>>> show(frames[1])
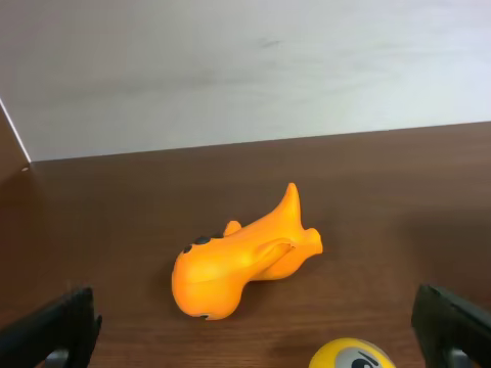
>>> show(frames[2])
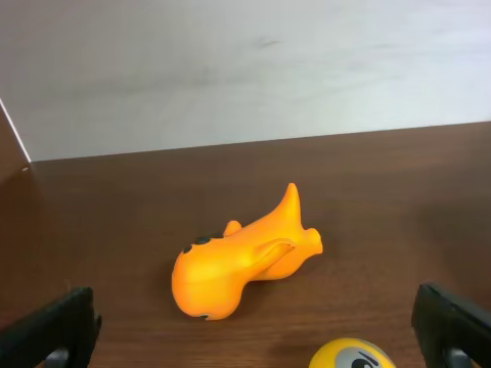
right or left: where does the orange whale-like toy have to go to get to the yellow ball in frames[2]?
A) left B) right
B) right
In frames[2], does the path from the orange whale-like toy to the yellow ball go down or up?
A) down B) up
A) down
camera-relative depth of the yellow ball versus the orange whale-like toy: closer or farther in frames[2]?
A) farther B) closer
B) closer
